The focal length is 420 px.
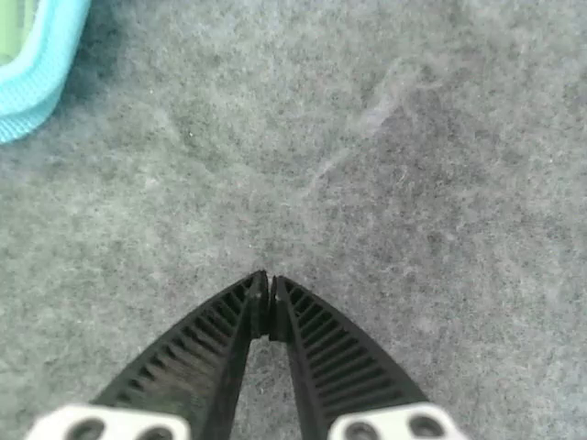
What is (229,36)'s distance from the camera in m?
0.155

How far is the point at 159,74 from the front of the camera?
0.492 feet

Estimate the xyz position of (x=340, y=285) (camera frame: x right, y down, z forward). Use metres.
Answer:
(0.019, 0.026, 0.153)

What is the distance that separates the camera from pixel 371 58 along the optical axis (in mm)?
161

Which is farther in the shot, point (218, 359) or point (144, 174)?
point (144, 174)

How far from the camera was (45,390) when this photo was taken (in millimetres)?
138

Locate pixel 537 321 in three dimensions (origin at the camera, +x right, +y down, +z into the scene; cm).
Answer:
(9.6, 4.1, 16.1)

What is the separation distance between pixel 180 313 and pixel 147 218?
0.035m

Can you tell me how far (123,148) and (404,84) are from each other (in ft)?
0.352

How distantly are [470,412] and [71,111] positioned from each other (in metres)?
0.180

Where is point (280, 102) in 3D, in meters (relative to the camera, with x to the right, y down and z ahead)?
(-0.003, -0.042, 0.155)

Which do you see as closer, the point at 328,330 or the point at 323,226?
the point at 328,330

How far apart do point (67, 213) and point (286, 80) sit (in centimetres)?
9.1

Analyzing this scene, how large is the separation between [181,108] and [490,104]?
11.9 cm

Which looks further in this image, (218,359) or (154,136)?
(154,136)

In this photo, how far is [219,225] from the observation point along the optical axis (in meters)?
0.149

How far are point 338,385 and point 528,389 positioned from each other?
4.44 inches

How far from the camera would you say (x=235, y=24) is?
0.155 meters

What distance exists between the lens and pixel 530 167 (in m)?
0.165

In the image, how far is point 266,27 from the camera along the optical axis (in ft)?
0.514

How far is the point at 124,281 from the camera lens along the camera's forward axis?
0.471ft
